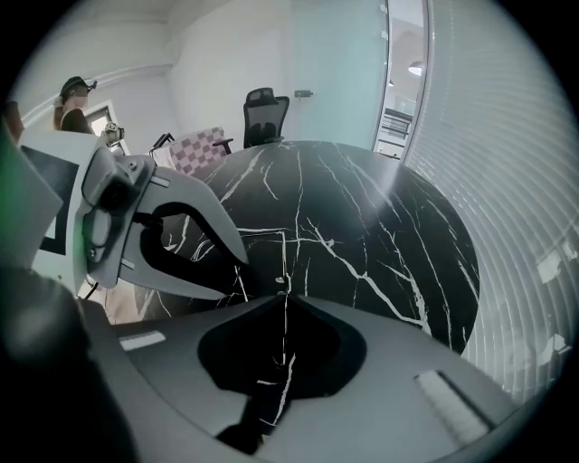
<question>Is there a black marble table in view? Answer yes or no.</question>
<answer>Yes</answer>
